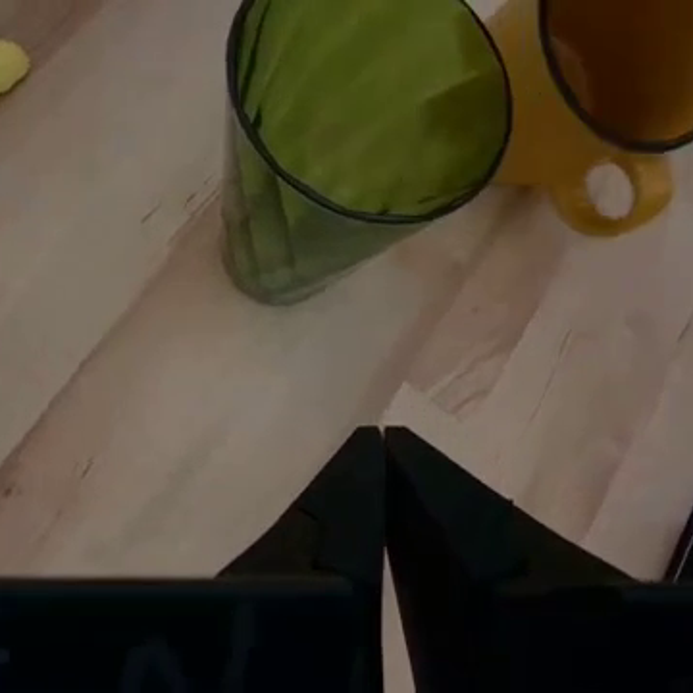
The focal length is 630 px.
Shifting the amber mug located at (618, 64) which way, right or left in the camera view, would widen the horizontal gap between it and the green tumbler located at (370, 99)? right
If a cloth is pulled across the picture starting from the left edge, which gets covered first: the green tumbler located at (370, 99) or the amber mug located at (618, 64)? the green tumbler
